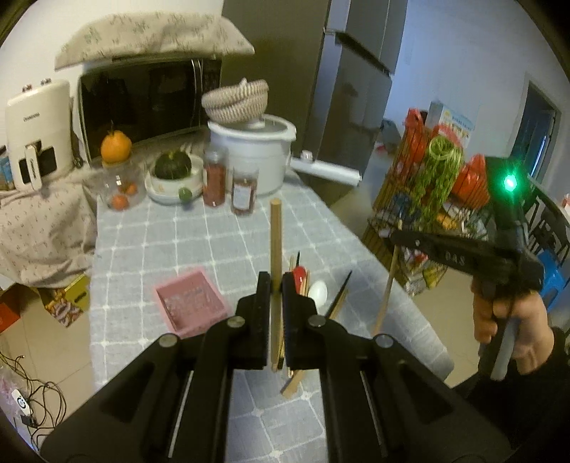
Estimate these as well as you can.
**Which of these is closer to the viewer: the spot at (355, 87) or the spot at (260, 156)?**
spot at (260, 156)

**Is the spot at (247, 141) further away from the camera than the spot at (213, 344)? Yes or no?**
yes

**Let me know the depth of the spot at (332, 339). Answer in millimeters. Number only.**
68

**Tell me how much more distant the spot at (391, 149) is than the spot at (284, 57). Answer in millimeters. Number only.**
1750

**how far between the spot at (391, 149) and the spot at (260, 156)
Answer in millimeters. Number only.**
2493

